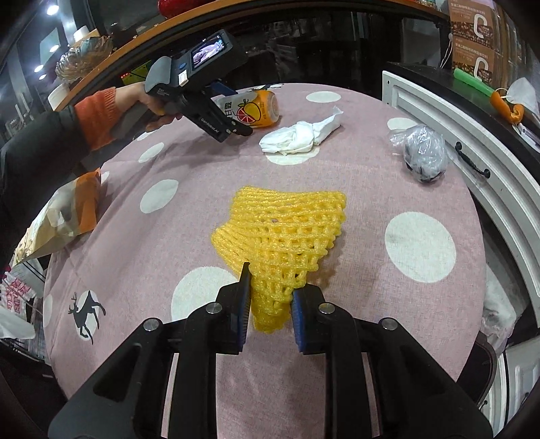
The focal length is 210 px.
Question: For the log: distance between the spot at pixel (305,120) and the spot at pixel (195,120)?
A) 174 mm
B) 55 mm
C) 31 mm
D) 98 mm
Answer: A

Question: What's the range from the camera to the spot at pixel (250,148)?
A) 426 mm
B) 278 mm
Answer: B

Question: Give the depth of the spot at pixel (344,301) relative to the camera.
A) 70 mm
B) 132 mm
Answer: B

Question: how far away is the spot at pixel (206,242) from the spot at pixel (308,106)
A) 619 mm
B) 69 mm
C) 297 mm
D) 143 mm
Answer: C

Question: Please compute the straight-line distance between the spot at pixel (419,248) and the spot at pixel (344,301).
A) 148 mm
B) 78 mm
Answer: B

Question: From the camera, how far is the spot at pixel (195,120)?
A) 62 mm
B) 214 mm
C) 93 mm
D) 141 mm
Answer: B

